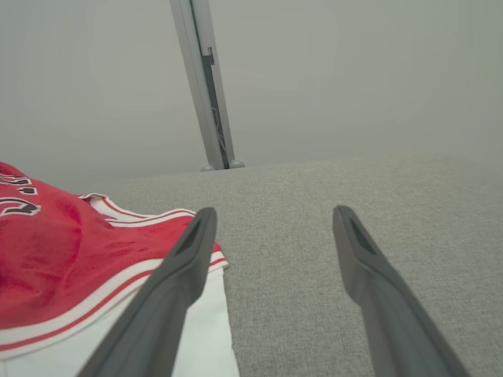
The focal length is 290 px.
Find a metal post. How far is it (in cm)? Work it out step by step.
Location: (200, 72)
Endpoints: (184, 64), (218, 57)
Apparent size = √((218 - 184)² + (64 - 57)²) = 35 px
Actual size ≈ 7.4 cm
Distance = focal length · actual size / apparent size = 290 · 7.4 / 35 = 61.3 cm
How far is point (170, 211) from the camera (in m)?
0.312
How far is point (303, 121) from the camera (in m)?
0.696
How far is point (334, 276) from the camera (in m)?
0.223
